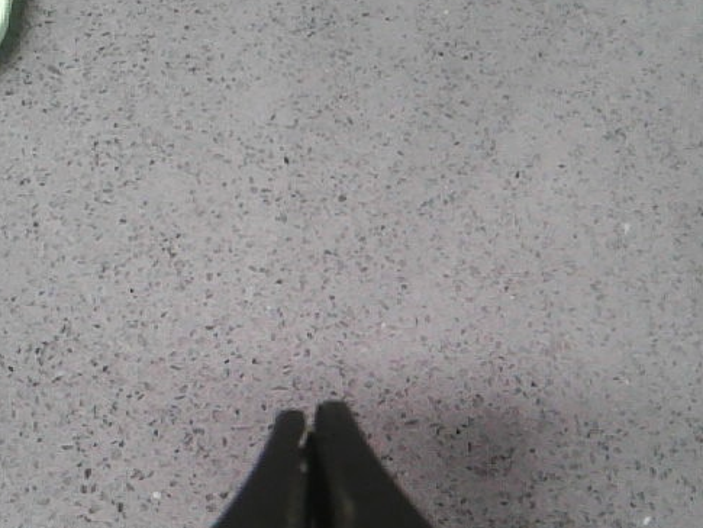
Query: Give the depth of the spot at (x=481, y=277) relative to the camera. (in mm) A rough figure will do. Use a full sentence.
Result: The camera's distance to the spot at (x=481, y=277) comes out to 270 millimeters.
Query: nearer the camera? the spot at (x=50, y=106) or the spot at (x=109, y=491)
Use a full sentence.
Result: The spot at (x=50, y=106) and the spot at (x=109, y=491) differ in depth, and the closer of them is the spot at (x=109, y=491).
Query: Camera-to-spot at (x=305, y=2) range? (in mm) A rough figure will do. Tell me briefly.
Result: The spot at (x=305, y=2) is at a depth of 314 millimeters.
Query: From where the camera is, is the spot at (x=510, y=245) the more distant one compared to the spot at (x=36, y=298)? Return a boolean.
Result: true
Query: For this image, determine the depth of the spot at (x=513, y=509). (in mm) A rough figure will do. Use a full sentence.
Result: The camera's distance to the spot at (x=513, y=509) comes out to 236 millimeters.
